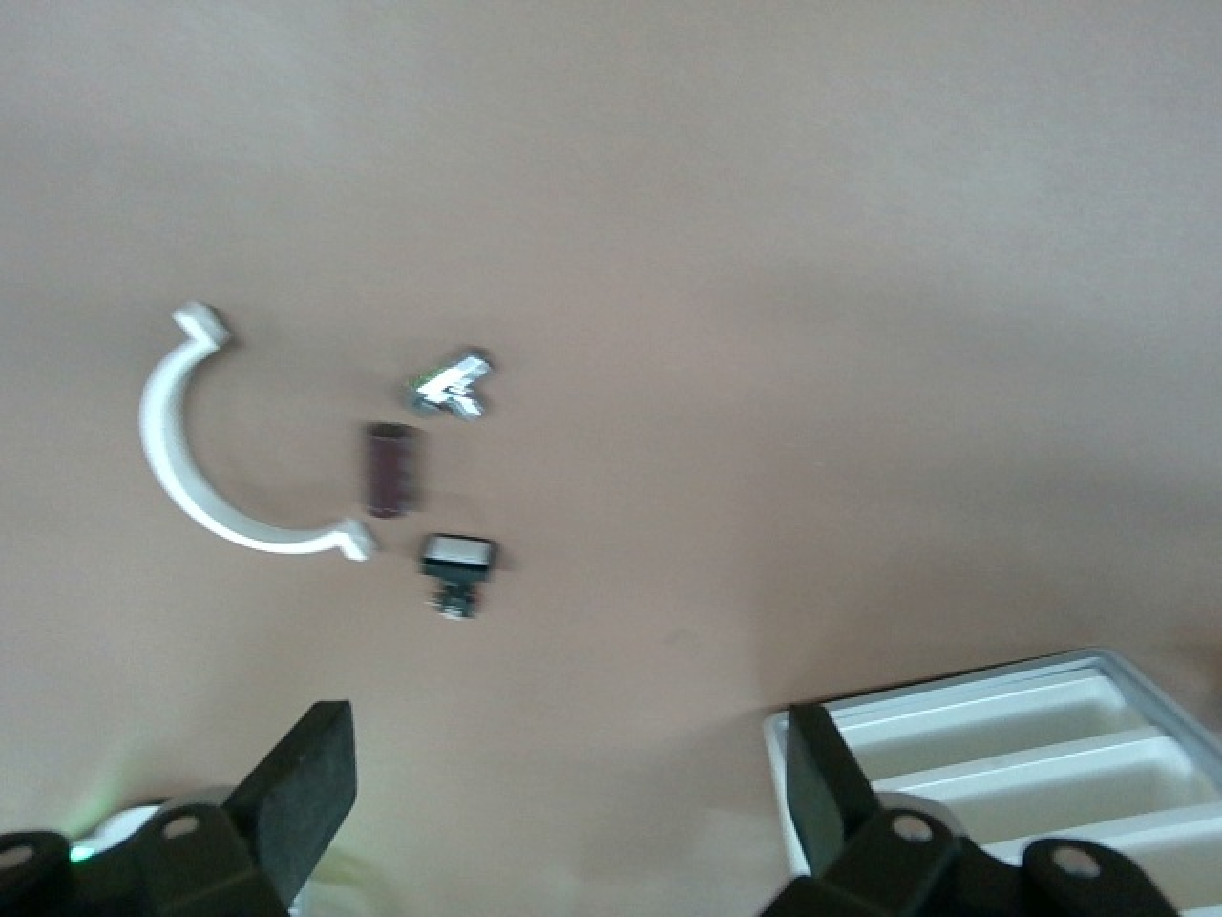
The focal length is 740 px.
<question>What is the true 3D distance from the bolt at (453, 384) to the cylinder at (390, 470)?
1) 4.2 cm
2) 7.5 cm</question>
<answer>2)</answer>
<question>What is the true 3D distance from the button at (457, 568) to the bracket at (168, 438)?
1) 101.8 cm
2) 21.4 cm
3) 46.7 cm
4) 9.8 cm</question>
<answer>2)</answer>
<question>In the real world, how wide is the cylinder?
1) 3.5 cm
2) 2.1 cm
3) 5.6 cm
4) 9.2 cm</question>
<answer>1)</answer>
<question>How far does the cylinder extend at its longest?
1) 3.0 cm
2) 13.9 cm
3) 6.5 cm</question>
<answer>3)</answer>
